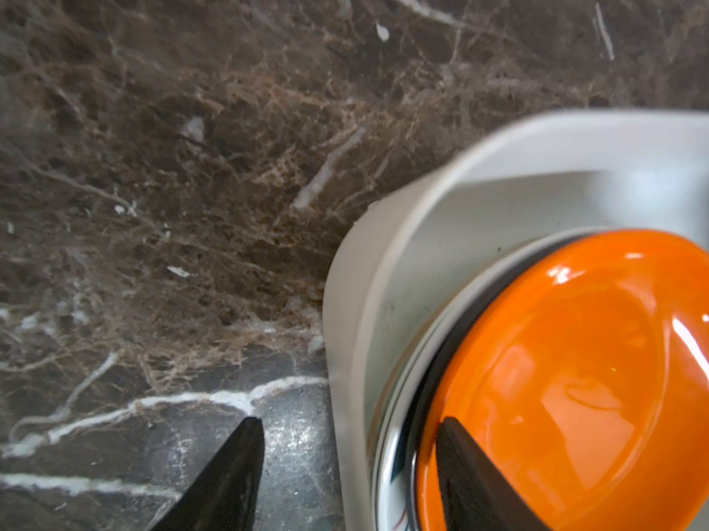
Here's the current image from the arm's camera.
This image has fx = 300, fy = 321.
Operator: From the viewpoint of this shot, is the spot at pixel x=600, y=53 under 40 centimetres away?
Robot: Yep
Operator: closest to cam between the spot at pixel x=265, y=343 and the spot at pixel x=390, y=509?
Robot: The spot at pixel x=390, y=509
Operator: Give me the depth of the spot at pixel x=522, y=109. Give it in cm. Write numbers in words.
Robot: Fourteen centimetres
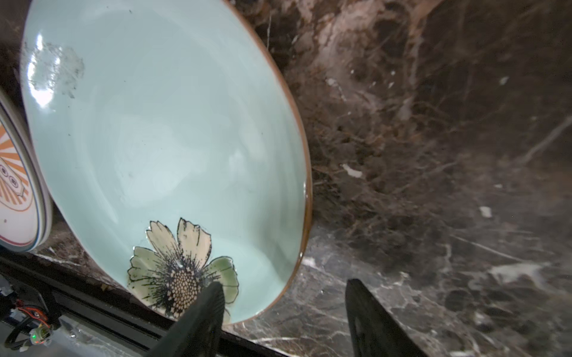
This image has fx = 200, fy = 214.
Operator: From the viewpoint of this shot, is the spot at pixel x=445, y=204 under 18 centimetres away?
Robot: Yep
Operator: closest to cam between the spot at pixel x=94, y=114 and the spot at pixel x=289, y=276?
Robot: The spot at pixel x=289, y=276
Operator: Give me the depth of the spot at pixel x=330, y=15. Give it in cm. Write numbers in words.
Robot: Eight centimetres
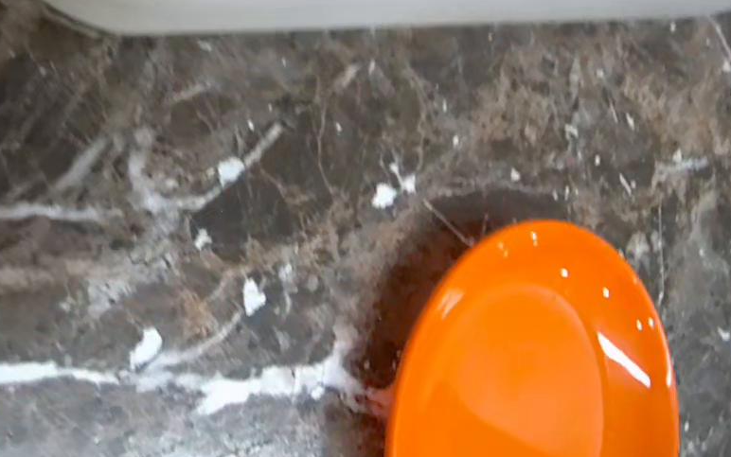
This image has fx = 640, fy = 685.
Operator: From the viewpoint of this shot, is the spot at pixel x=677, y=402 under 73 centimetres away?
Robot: Yep
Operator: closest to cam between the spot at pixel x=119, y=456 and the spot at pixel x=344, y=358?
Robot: The spot at pixel x=119, y=456
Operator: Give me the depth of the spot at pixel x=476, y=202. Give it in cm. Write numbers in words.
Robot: Twenty-eight centimetres
